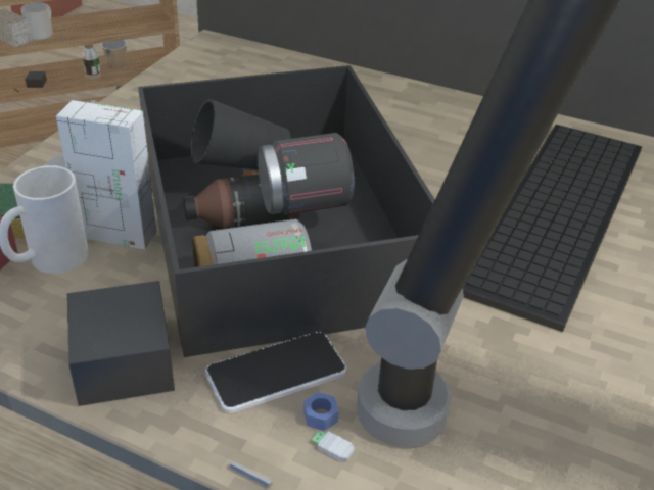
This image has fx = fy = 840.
Less than 200 centimetres between the lens and the mug near 47,221? Format: JSON
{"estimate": true}
For this image, determine the depth of the keyboard near 553,227. Answer in centimetres. A rough figure will do. Format: JSON
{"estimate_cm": 109}
What's the camera depth reading for the spot at pixel 118,114 (centimetres)? A rough figure will do. Format: JSON
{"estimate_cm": 96}
what's the real distance the mug near 47,221 to the jar near 306,174
Answer in centimetres. A rough figure will do. Format: JSON
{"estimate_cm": 30}
If you stretched a string from the keyboard near 553,227 straight to the phone near 275,372, how long would it be (centimetres)? A rough figure will do. Format: JSON
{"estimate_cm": 43}
Give the depth of the spot at pixel 365,49 relative to the camera. Answer in centimetres. A rough figure will do. Format: JSON
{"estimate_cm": 143}
When you look at this picture and think about how far things are from the camera, which would you say is nearer, the phone near 275,372 or the spot at pixel 486,226? Format: JSON
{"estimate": "spot at pixel 486,226"}
the depth at the jar near 306,174 (centimetres)? A rough figure will do. Format: JSON
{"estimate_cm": 97}
